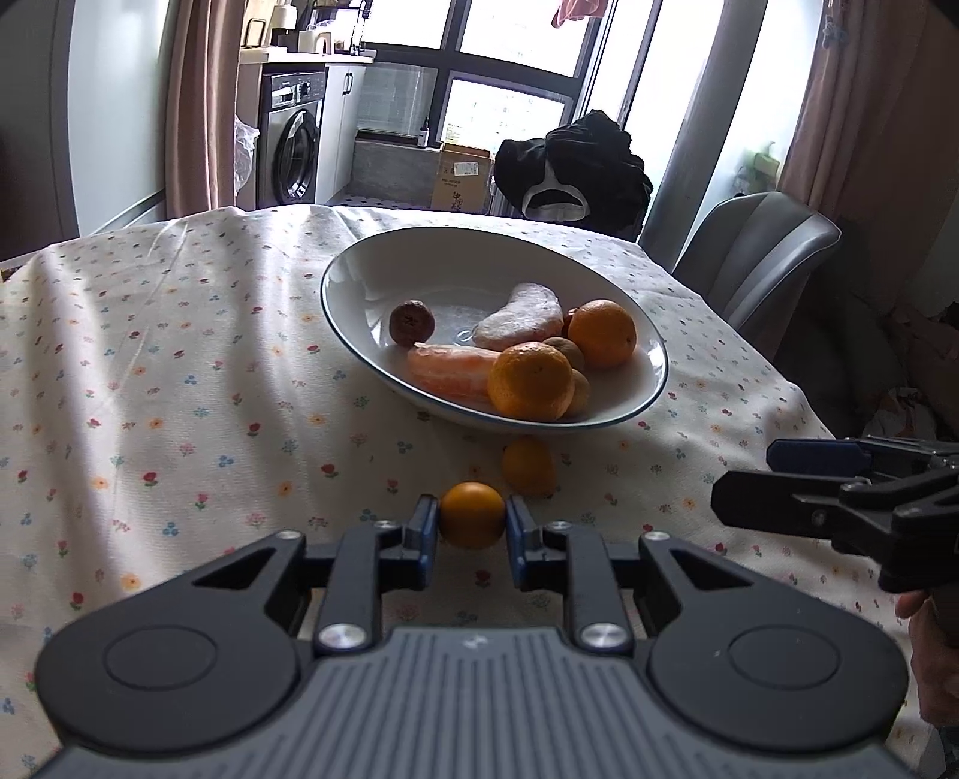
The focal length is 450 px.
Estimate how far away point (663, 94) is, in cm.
129.8
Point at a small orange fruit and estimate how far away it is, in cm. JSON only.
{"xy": [600, 325], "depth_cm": 25.1}
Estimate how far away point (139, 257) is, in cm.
28.8
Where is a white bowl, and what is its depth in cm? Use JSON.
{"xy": [464, 274], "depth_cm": 31.6}
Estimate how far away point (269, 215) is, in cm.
34.9
